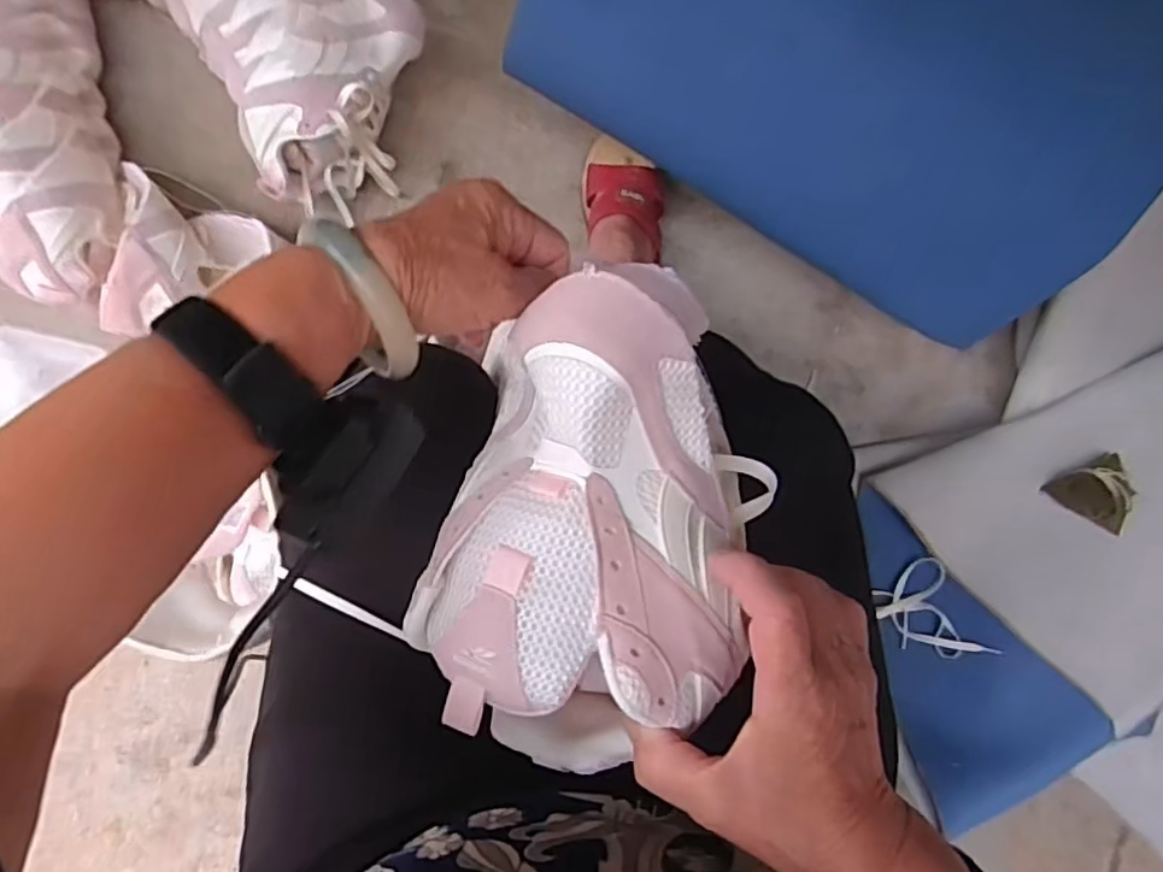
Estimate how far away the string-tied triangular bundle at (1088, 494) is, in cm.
78.5
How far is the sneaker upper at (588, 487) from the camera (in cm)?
30.5
